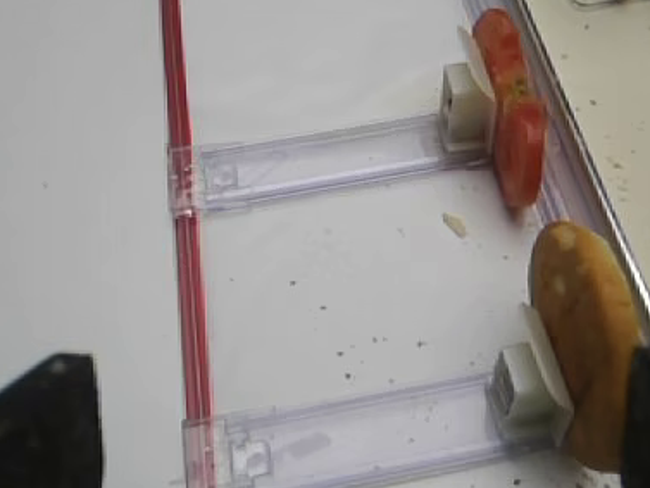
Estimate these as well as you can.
> How far off is the spot at pixel <537, 19> from the spot at pixel <56, 287>, in inches?
11.0
> Is the spot at pixel <56, 287> out past 30 inches from the camera? Write 1 for yes and 0 for no.
0
> What's nearer the camera in this picture, the spot at pixel <399, 314> or the spot at pixel <537, 19>?
spot at pixel <399, 314>
> Tell me the distance from the viewpoint to the spot at pixel <649, 88>. Report lengths in inches.
16.3
> How far off is the spot at pixel <297, 45> from whoever took this picture, in inches?
17.8
